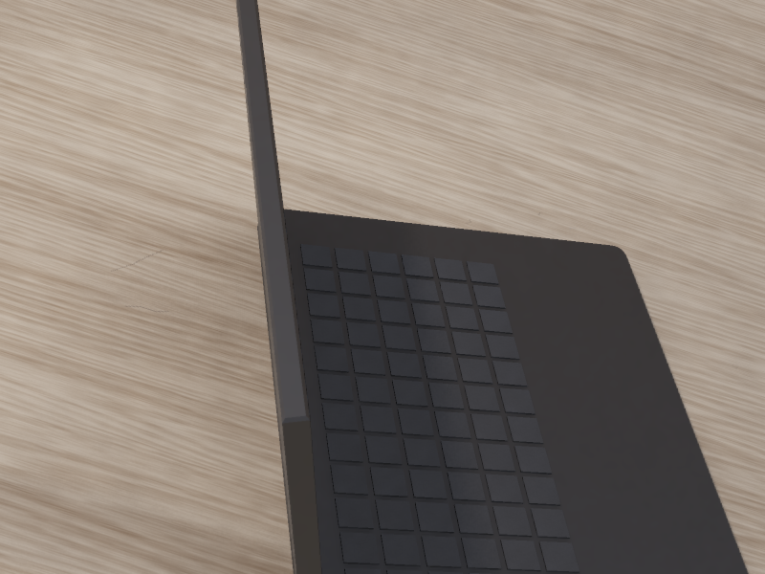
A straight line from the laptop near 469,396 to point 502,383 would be 2.3 cm long.
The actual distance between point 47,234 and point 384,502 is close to 23.3 cm.
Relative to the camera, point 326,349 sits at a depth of 69.1 cm.
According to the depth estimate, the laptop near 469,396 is 69.3 cm from the camera.
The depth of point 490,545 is 62.7 cm.
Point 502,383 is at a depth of 70.7 cm.
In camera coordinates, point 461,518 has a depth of 63.4 cm.
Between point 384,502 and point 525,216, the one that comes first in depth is point 384,502.
